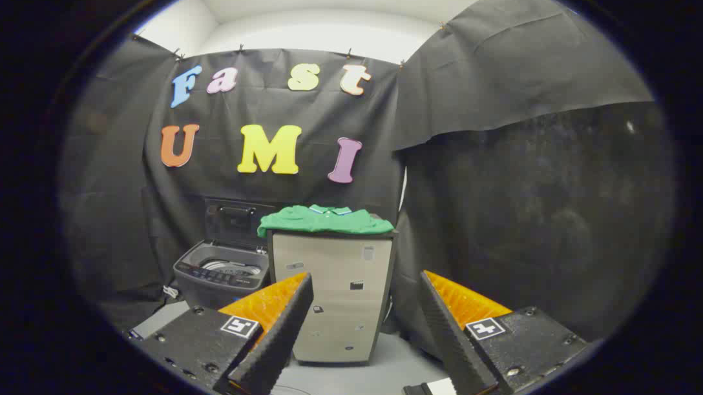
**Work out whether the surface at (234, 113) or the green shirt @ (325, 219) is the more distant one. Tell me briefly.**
That would be the surface at (234, 113).

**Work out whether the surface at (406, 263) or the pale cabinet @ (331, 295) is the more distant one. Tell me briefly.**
That would be the surface at (406, 263).

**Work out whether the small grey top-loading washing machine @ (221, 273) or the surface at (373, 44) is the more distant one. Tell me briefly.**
That would be the surface at (373, 44).

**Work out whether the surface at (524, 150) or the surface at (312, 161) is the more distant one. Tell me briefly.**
That would be the surface at (312, 161).

